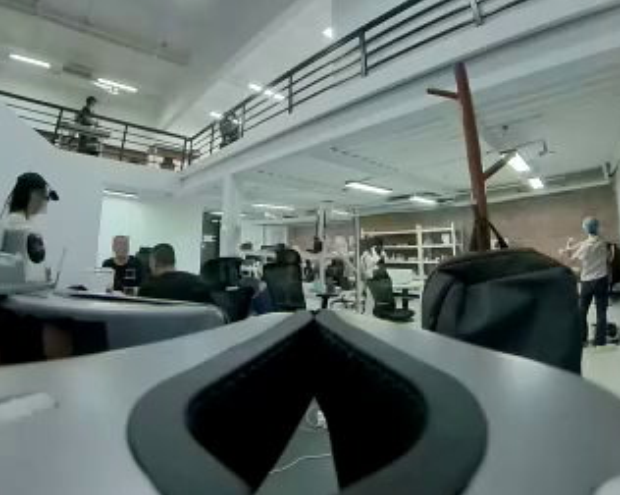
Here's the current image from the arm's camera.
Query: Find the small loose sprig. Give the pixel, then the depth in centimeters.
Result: This image doesn't seem to have a small loose sprig in it.
Query: Could you check which is nearer to the camera, the spot at <387, 116> or the spot at <218, 42>? Tell me briefly.
Result: The spot at <387, 116> is nearer.
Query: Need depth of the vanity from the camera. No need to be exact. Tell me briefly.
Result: I can't spot any vanity.
Query: Where in the image do you see a backpack, and how far from the camera (in centimeters)?
Result: <507, 309>, 48cm
Query: Is the separation between the spot at <287, 50> and the camera under 300cm? Write 1 for yes and 0 for no.
Result: 0
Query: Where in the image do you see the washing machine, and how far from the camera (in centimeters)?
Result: The camera can't see the washing machine from here.
